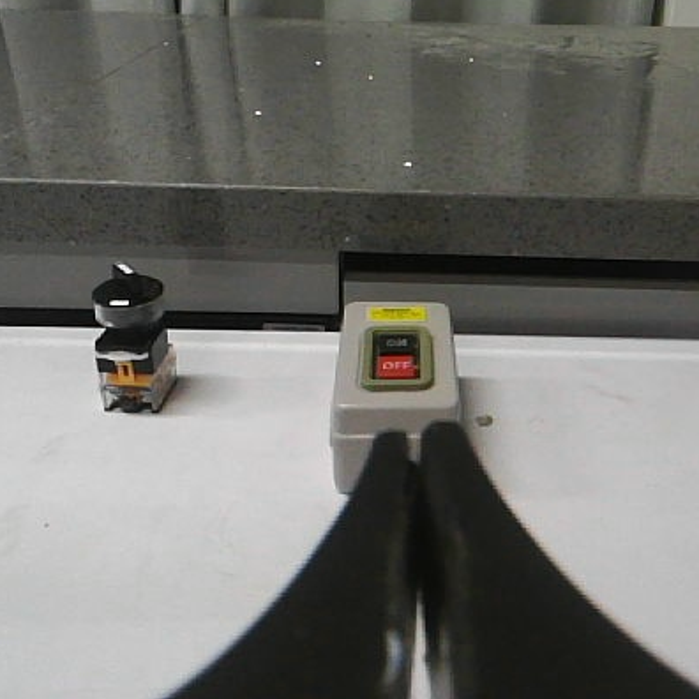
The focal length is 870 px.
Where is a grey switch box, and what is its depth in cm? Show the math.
Position in the image: (394, 406)
Opposite edges: (332, 398), (461, 398)
Apparent span = 461 - 332 = 129 px
True span ≈ 5.7 cm
Distance = focal length × true span / apparent span = 870 × 5.7 / 129 = 38.4 cm
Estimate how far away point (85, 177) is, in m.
0.506
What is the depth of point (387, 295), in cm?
53.4
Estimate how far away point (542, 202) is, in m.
0.494
